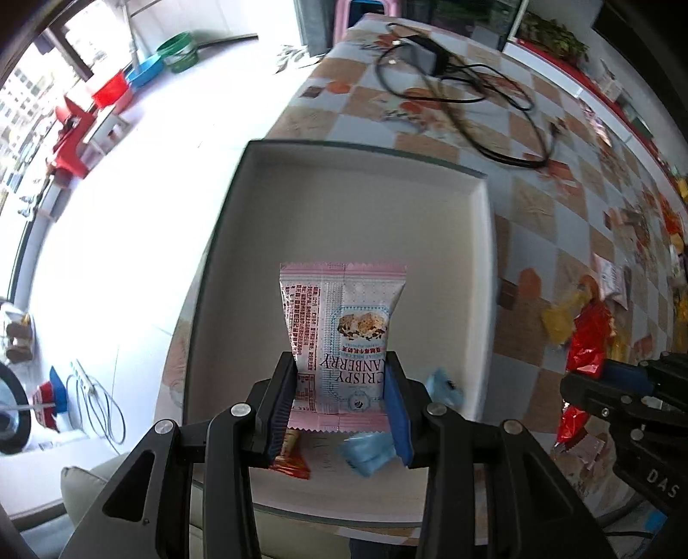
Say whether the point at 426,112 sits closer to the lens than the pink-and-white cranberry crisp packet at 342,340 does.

No.

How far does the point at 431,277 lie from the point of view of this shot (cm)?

Roughly 20.9 cm.

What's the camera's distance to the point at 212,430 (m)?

Roughly 0.063 m.

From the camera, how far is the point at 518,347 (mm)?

Roughly 200 mm.

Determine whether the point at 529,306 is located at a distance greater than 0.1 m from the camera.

Yes.

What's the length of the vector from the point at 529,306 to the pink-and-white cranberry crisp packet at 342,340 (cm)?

Roughly 20.7 cm.

